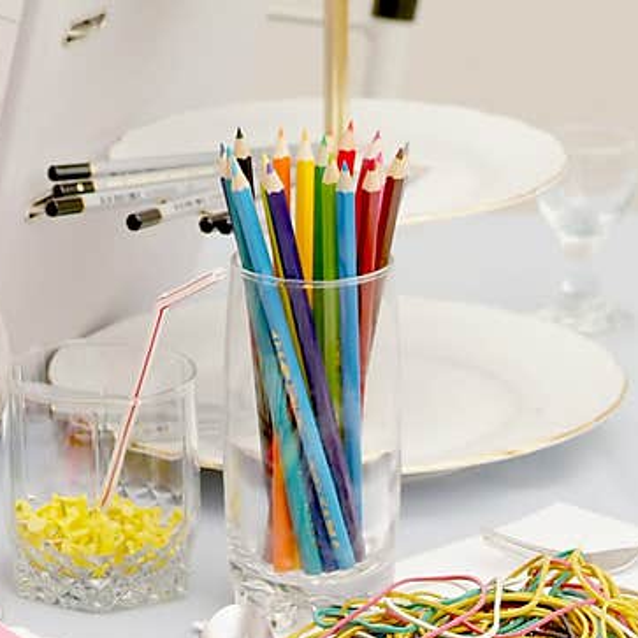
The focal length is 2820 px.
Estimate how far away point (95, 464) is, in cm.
116.0
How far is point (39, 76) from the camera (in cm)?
126.7
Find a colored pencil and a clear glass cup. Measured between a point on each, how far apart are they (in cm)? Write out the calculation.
Colored pencil: at (275, 405), depth ~ 107.9 cm
Clear glass cup: at (311, 443), depth ~ 107.9 cm
Offset across the image ~ 2.0 cm
Depth offset = 107.9 - 107.9 = 0.0 cm
Distance = sqrt(offset across the image**2 + depth offset**2) = sqrt(2.0**2 + 0.0**2) = 2.0 cm
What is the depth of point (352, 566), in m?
1.103
